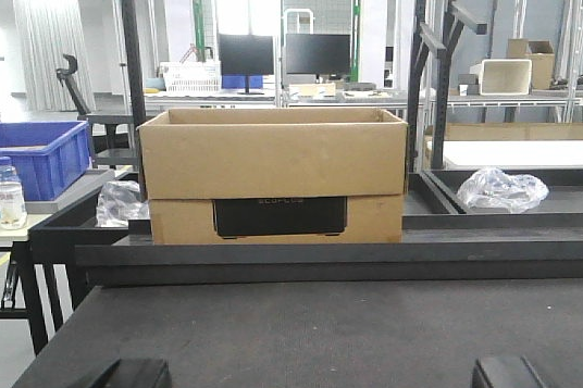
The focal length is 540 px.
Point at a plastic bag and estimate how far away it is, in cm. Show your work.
Position in the image: (488, 189)
Edge pixels: (463, 184), (545, 196)
Span in the image = sqrt((545 - 463)^2 + (196 - 184)^2) = 83 px
Actual span ≈ 24.9 cm
Depth = focal length * actual span / span in the image = 540 * 24.9 / 83 = 162.0 cm
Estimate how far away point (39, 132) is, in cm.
173.1
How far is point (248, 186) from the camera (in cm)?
92.3
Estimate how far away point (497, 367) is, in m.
0.098
